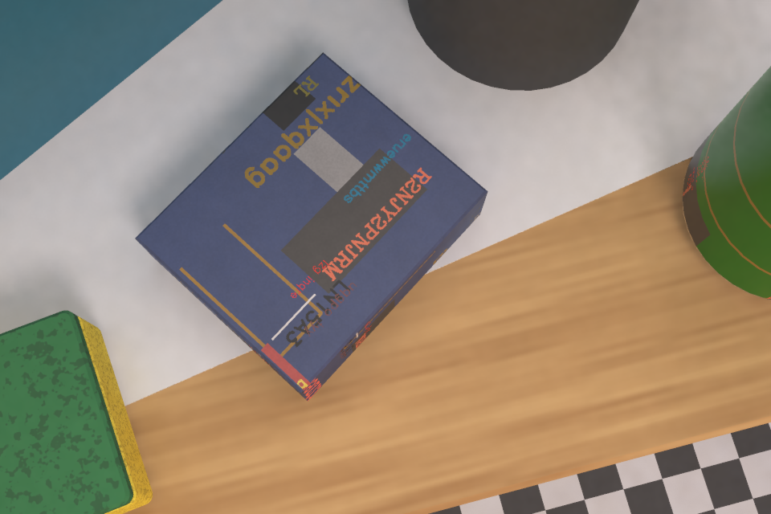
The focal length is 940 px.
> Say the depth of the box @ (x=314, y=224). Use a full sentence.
The box @ (x=314, y=224) sits 11.4 inches from the camera.
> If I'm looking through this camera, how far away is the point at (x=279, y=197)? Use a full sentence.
From where the picture was taken, the point at (x=279, y=197) is about 11.5 inches away.
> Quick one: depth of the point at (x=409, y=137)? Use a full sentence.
Relative to the camera, the point at (x=409, y=137) sits at a depth of 11.7 inches.
